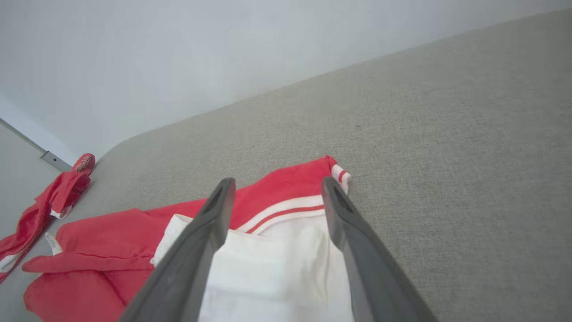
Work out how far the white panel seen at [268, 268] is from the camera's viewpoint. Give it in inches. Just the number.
6.0
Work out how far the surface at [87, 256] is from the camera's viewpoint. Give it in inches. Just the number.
9.1
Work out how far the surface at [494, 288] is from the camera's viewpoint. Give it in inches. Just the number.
4.4
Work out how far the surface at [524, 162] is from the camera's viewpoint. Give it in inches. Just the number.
5.6
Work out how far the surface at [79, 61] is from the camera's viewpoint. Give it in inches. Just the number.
23.6
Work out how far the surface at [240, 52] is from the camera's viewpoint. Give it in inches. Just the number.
20.3
